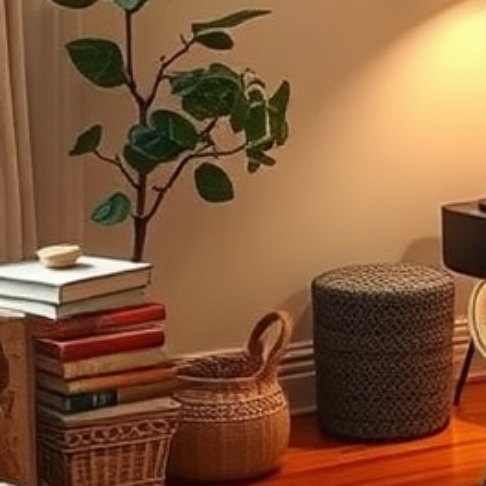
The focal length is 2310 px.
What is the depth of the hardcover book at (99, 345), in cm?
451.6
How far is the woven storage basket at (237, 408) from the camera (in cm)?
485.9
